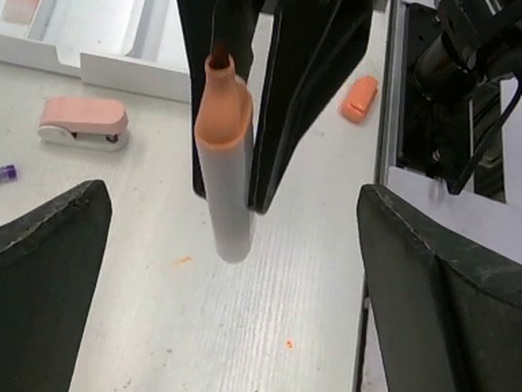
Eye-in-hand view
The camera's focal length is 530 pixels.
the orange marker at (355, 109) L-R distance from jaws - right 10 centimeters
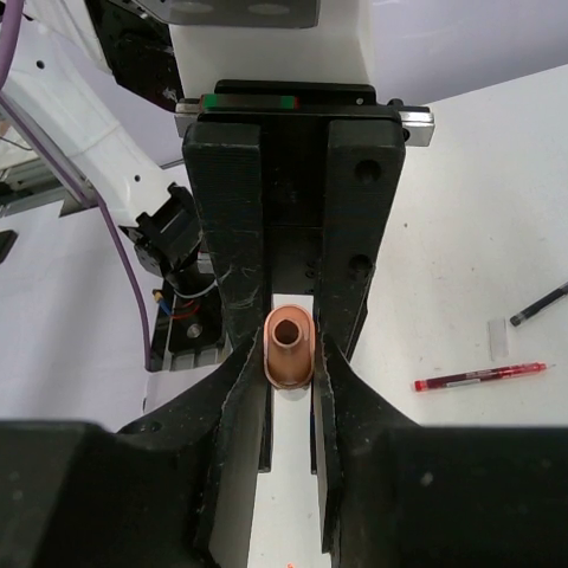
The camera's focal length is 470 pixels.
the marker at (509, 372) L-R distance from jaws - right 18 centimeters
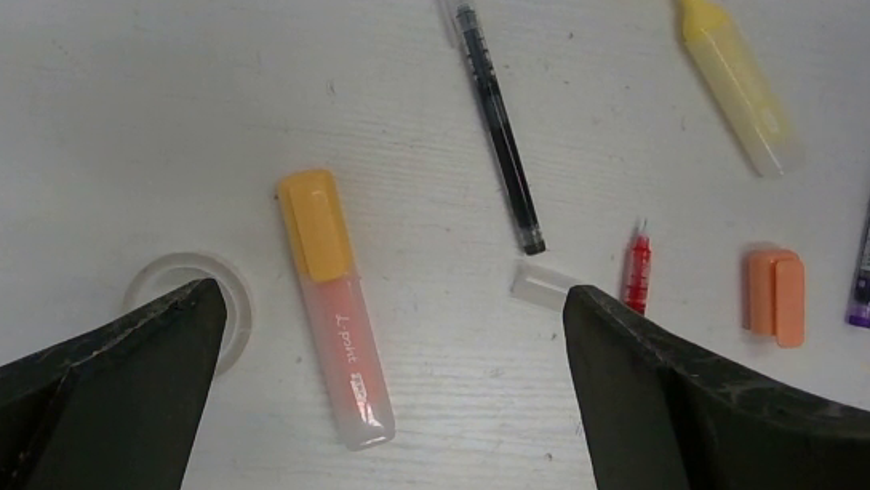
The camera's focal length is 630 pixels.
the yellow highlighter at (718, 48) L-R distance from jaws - right 15 centimeters
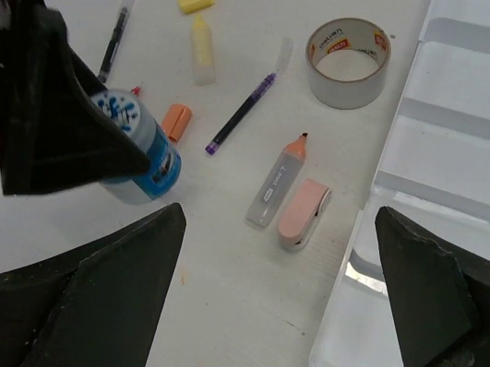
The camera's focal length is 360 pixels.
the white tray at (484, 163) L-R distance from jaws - right 18 centimeters
